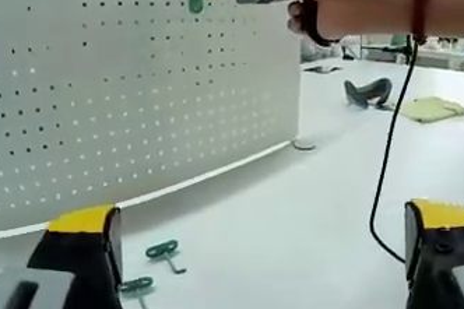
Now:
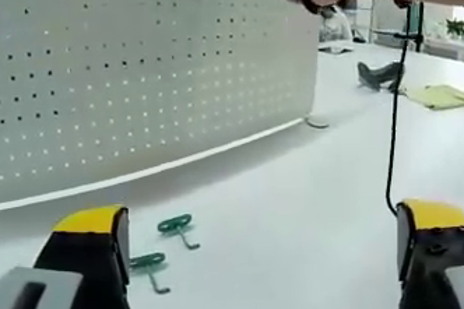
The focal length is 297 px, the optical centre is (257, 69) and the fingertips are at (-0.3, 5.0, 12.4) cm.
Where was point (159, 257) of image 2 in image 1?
[147, 281]
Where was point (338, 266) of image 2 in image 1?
[326, 284]
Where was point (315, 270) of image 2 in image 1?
[302, 289]
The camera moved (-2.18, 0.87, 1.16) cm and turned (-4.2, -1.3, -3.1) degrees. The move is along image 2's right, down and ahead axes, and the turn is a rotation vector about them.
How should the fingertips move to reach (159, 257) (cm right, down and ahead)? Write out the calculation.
Match in image 1: (147, 281)
Lens distortion: too large to triangulate
Estimated depth ≈ 24.9 cm
Right of the camera ≈ -10.2 cm
Down from the camera ≈ 19.4 cm
From the fingertips = (right, down, depth) − fingertips = (-10.2, 19.4, 24.9) − (-0.3, 5.0, 12.4) = (-9.9, 14.4, 12.5) cm
Would closing now pinch that exact spot? no
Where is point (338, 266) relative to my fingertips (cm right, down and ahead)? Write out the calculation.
Match in image 1: (326, 284)
Lens distortion: too large to triangulate
Estimated depth ≈ 26.1 cm
Right of the camera ≈ 8.8 cm
Down from the camera ≈ 21.3 cm
From the fingertips = (right, down, depth) − fingertips = (8.8, 21.3, 26.1) − (-0.3, 5.0, 12.4) = (9.1, 16.3, 13.7) cm
Would closing now pinch that exact spot? no
